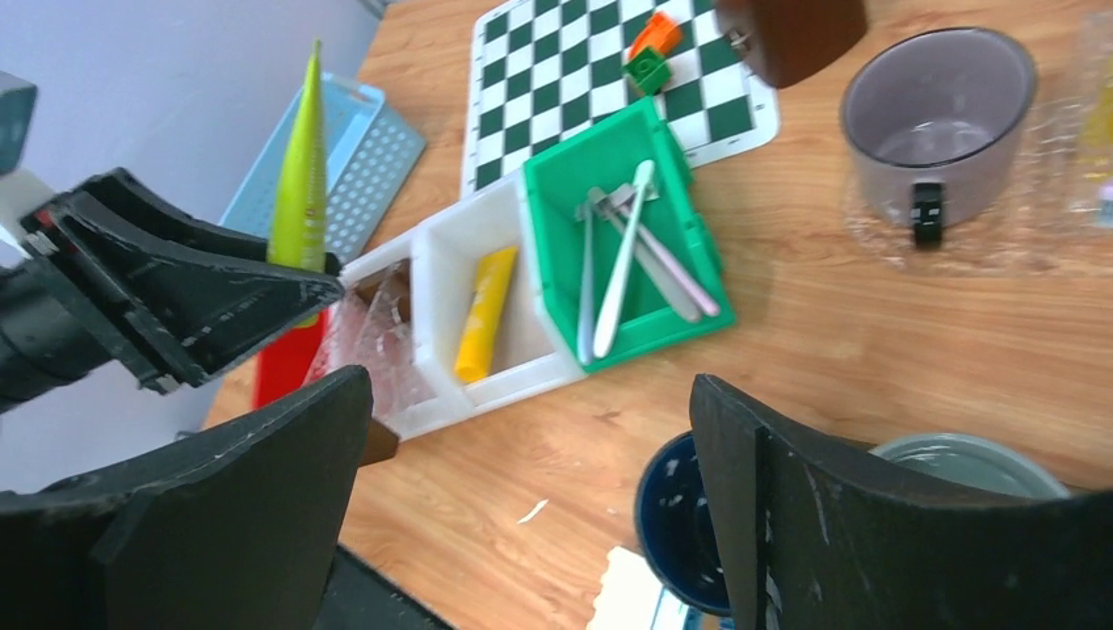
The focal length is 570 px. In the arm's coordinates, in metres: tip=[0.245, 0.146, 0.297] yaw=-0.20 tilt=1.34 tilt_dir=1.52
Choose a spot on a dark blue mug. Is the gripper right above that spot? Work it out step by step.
Dark blue mug: at (670, 502)
Spot straight below the gripper: (768, 488)
Error right in the picture ~ -0.036 m
Error up in the picture ~ -0.013 m
Picture right, in the arm's axes = (cos(yaw), sin(yaw)) = (cos(-0.20), sin(-0.20)) = (0.980, -0.199)
Picture up, in the arm's axes = (-sin(yaw), cos(yaw)) = (0.199, 0.980)
Move = error right * picture right + error up * picture up = -0.036 * (0.980, -0.199) + (-0.013) * (0.199, 0.980) = (-0.038, -0.006) m
Target = tip + move = (0.245, 0.146) + (-0.038, -0.006) = (0.207, 0.140) m
Distance to move = sqrt((-0.038)**2 + (-0.006)**2) = 0.038 m
Lined up (within 0.02 m)? 0.038 >= 0.02, so no
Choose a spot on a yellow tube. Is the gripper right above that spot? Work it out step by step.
Yellow tube: at (496, 263)
Spot straight below the gripper: (768, 488)
Error right in the picture ~ -0.217 m
Error up in the picture ~ 0.221 m
Picture right, in the arm's axes = (cos(yaw), sin(yaw)) = (cos(-0.20), sin(-0.20)) = (0.980, -0.199)
Picture up, in the arm's axes = (-sin(yaw), cos(yaw)) = (0.199, 0.980)
Move = error right * picture right + error up * picture up = -0.217 * (0.980, -0.199) + 0.221 * (0.199, 0.980) = (-0.169, 0.260) m
Target = tip + move = (0.245, 0.146) + (-0.169, 0.260) = (0.076, 0.406) m
Distance to move = sqrt((-0.169)**2 + 0.260**2) = 0.310 m
Lined up (within 0.02 m)? 0.310 >= 0.02, so no
